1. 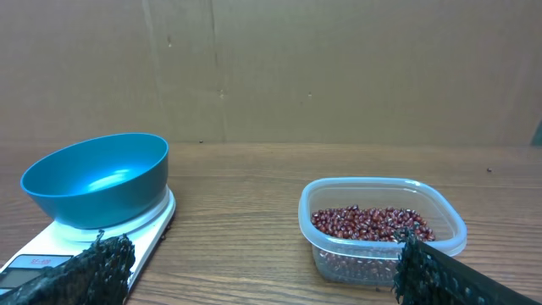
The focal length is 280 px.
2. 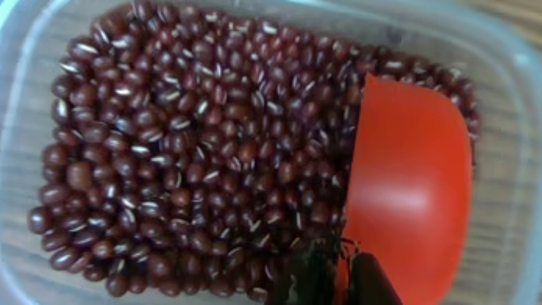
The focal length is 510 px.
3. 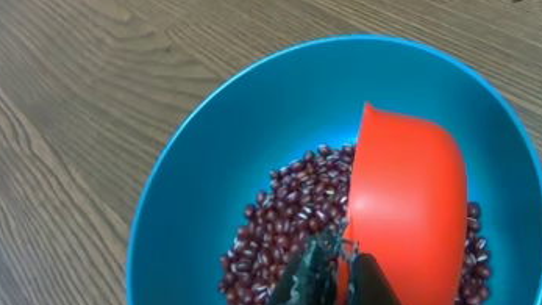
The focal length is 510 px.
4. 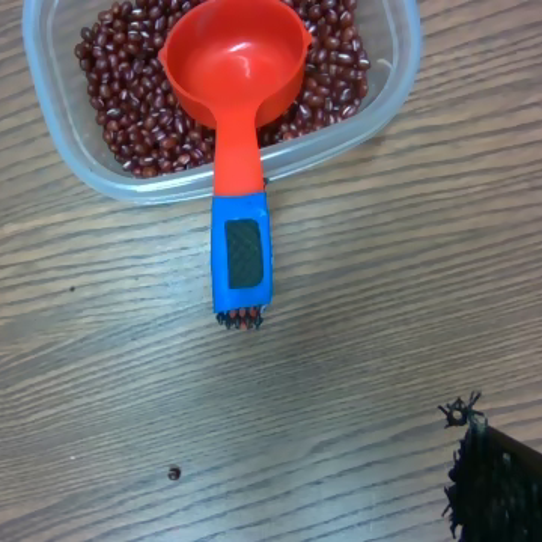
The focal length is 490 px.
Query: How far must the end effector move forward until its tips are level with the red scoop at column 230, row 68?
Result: Looks like 19.0 cm.
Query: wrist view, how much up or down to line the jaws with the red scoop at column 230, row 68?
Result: I'd say 6.1 cm up.
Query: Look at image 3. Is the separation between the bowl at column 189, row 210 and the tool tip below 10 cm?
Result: No
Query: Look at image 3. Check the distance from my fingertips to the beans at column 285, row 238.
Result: 15.5 cm.
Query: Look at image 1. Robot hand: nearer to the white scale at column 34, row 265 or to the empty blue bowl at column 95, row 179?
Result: The white scale, it's closer.
